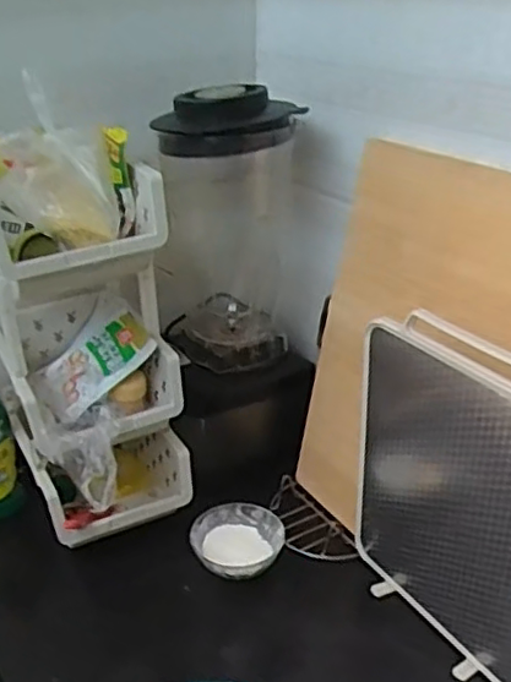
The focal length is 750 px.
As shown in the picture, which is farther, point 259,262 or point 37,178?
point 259,262

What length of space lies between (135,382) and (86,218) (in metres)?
0.247

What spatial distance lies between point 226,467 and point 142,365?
0.246 meters

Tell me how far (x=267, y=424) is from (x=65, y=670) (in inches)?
18.10

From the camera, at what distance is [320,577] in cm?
102.6

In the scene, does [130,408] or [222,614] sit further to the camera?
[222,614]

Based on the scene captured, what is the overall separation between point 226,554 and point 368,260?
0.427m

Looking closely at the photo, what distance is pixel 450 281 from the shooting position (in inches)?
33.73

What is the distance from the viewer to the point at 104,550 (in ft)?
3.469

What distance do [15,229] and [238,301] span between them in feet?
1.169

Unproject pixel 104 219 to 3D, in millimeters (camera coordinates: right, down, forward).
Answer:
(-169, -135, 839)

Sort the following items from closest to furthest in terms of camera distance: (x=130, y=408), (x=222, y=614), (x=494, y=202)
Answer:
(x=494, y=202) < (x=130, y=408) < (x=222, y=614)

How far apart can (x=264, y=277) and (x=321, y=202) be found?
0.136 metres

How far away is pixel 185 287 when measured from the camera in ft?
3.871

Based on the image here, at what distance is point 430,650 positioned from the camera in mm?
866

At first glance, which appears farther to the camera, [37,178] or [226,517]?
[226,517]

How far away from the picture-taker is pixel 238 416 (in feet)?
3.695

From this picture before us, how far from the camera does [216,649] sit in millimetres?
1091

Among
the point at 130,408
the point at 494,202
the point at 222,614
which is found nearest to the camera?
the point at 494,202

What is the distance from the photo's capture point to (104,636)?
1.031 meters

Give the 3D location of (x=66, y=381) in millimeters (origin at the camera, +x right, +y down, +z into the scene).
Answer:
(-256, 55, 1000)

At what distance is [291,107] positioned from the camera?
1.023 meters

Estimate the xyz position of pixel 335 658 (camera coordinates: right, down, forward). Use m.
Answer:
(0.109, 0.433, 1.002)
